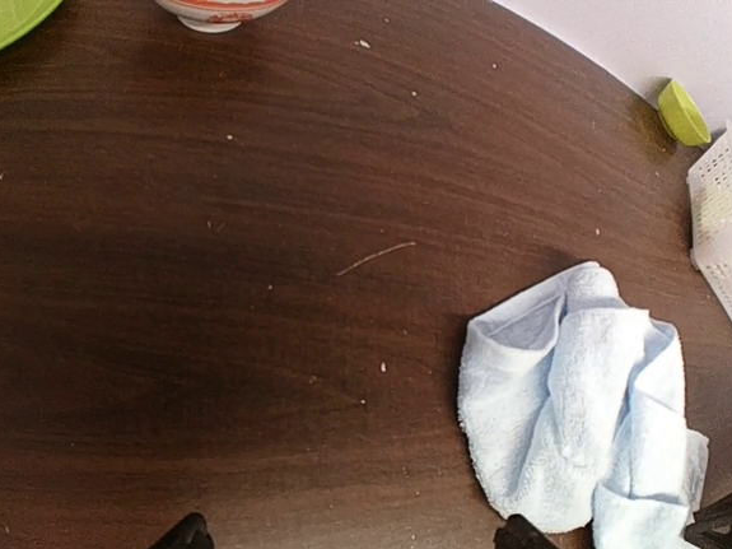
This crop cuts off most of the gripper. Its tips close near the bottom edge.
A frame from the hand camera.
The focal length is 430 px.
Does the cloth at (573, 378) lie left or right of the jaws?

right

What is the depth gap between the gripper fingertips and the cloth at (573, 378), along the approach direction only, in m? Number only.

0.133

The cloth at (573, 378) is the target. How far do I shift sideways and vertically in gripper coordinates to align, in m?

right: 0.130 and down: 0.041

